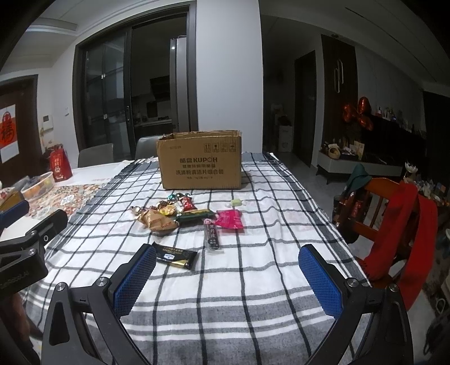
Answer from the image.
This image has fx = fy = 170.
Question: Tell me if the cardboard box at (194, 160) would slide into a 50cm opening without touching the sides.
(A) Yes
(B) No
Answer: A

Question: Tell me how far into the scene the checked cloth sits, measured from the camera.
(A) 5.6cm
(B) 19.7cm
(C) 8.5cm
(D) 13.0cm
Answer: B

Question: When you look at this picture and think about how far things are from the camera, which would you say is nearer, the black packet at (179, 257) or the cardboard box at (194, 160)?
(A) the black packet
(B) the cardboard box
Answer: A

